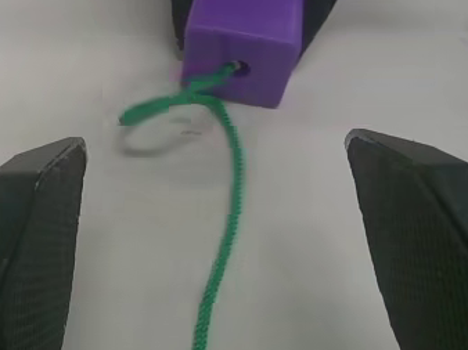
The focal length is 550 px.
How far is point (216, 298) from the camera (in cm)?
12.2
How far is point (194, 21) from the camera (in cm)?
13.7
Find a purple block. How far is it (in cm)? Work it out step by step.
Position in the image: (247, 10)
Opposite edges: (187, 21), (300, 41)
Apparent size = sqrt((300 - 187)**2 + (41 - 21)**2) = 115 px
True size ~ 2.9 cm
Distance = focal length * true size / apparent size = 550 * 2.9 / 115 = 13.9 cm
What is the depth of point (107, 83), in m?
0.159
